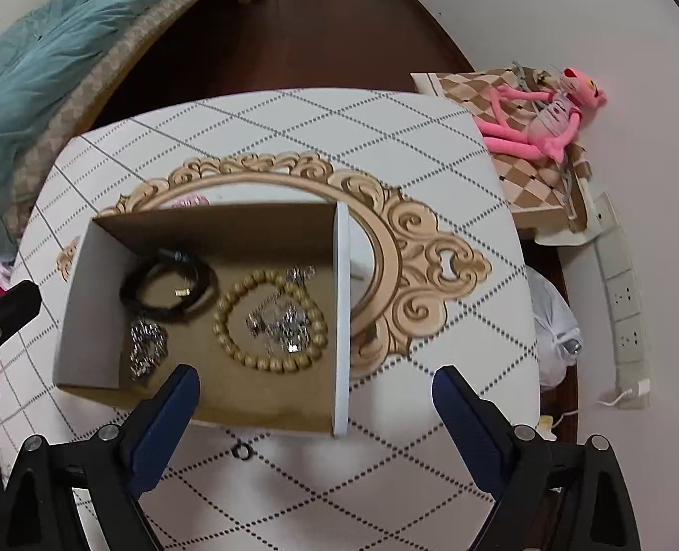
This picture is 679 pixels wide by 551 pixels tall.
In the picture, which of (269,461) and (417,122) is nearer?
(269,461)

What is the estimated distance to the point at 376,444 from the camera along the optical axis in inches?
7.19

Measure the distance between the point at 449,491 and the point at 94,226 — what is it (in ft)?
1.041

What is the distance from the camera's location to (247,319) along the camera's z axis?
0.679ft

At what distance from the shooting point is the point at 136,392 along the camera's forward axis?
0.598 ft

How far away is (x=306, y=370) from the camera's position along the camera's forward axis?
0.646 feet

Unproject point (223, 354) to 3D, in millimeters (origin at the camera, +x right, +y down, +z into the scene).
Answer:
(-81, 55, 199)

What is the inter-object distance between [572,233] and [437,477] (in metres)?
0.611

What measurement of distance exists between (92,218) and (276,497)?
9.20 inches

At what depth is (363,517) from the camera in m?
0.162

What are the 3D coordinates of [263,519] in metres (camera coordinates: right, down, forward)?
(-0.049, 0.171, 0.159)

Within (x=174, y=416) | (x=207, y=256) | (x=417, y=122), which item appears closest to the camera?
(x=174, y=416)

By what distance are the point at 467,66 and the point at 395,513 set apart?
1402 mm

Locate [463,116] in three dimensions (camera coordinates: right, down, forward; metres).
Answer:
(0.144, -0.181, 0.295)

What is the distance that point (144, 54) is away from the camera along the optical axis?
1.957 ft

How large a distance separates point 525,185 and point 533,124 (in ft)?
0.542

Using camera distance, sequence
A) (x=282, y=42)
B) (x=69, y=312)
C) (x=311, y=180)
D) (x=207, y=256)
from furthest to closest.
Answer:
(x=282, y=42), (x=311, y=180), (x=207, y=256), (x=69, y=312)

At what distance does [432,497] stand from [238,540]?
0.477 feet

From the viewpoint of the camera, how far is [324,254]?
0.216 meters

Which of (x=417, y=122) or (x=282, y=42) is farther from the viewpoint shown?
(x=282, y=42)

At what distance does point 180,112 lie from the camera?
0.956 ft

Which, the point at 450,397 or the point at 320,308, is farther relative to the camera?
the point at 320,308

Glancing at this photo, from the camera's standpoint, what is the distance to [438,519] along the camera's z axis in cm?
16.1
